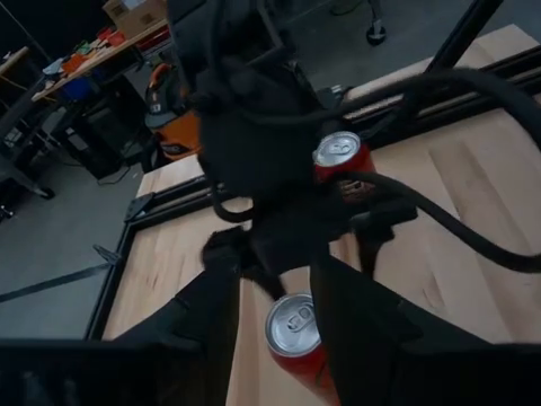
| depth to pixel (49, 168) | 379cm |
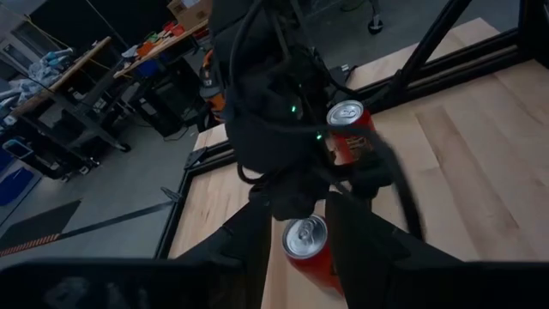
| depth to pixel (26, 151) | 321cm |
